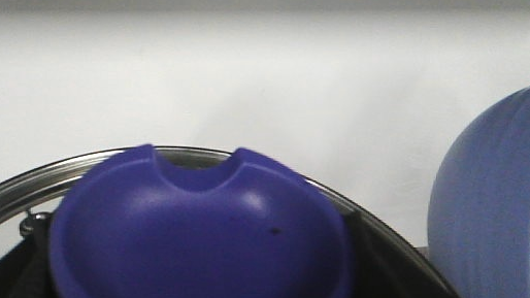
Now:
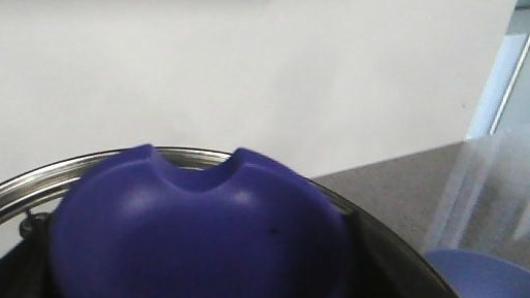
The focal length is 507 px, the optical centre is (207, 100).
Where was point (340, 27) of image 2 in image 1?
out of view
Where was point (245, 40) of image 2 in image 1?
[495, 78]
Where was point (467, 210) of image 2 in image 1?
out of view
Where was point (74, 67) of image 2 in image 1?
[326, 98]
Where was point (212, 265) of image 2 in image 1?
moved
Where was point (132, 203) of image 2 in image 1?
moved
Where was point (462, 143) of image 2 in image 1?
out of view
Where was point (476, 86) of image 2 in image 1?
out of view
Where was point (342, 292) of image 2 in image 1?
on the gripper
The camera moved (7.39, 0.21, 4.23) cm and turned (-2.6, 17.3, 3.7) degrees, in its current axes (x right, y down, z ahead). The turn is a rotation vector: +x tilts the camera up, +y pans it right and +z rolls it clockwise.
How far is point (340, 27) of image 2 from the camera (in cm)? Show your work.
Match in image 1: out of view, so can't triangulate
Depth by eye ≈ 54.7 cm
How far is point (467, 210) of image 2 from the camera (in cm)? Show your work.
Match in image 1: out of view, so can't triangulate
Depth by eye ≈ 62.2 cm
